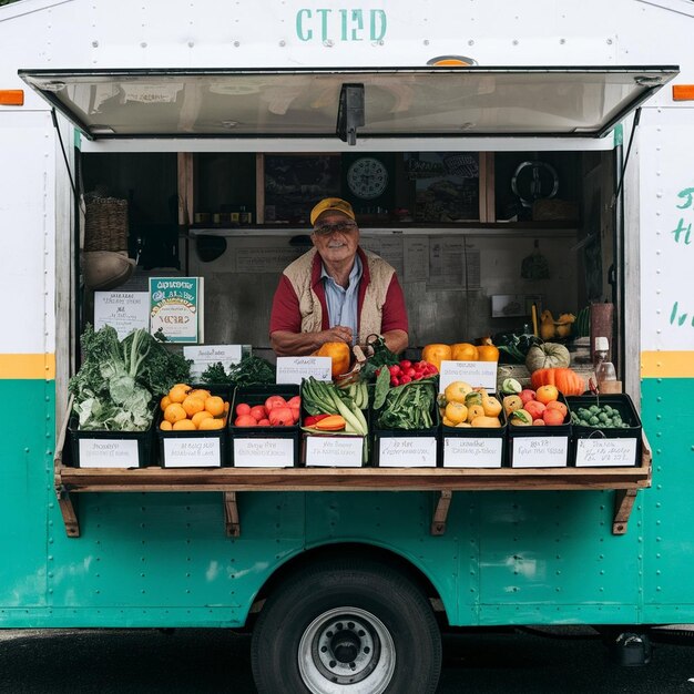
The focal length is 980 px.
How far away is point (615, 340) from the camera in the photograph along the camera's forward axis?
474 cm

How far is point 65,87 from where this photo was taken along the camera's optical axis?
413 cm

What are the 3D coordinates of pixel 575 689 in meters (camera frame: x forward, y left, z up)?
(5.60, -1.31, -1.95)

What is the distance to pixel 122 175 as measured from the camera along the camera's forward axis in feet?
22.5

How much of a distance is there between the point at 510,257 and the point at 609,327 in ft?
10.0

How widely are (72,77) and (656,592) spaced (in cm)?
348

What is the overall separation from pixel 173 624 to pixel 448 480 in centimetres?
148

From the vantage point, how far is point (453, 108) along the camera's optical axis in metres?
4.70

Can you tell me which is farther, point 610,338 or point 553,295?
point 553,295

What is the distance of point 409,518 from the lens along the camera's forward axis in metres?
4.62

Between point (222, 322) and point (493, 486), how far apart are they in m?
3.89

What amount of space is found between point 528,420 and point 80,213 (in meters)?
2.35

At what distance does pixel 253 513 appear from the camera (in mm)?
4609

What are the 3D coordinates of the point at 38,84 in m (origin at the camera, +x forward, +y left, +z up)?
(4.08, 1.28, 1.09)

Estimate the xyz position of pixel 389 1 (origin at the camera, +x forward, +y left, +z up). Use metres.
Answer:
(4.61, -0.20, 1.62)

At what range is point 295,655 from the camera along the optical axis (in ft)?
15.2

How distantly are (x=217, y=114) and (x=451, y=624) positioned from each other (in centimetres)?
269

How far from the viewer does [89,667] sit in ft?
19.6

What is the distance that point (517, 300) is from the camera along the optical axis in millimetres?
7703

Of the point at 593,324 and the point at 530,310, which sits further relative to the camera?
the point at 530,310
